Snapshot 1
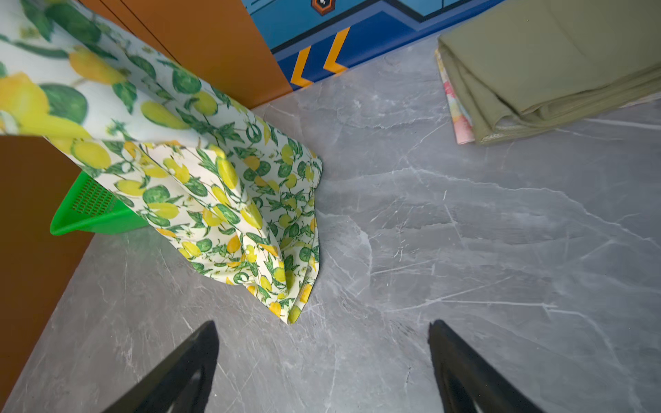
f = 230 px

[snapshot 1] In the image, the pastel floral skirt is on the left.
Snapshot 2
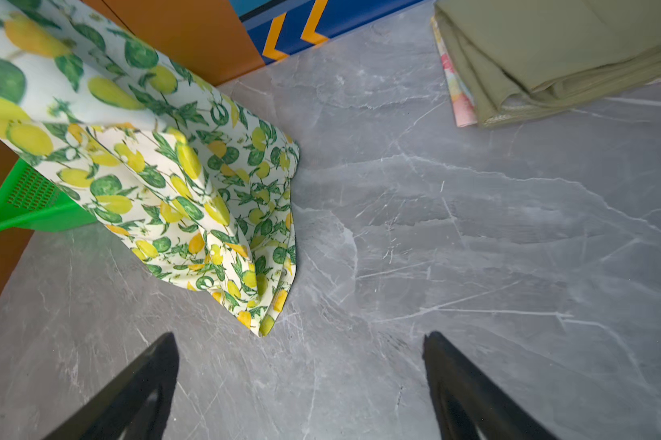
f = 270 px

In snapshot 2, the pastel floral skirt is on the left.
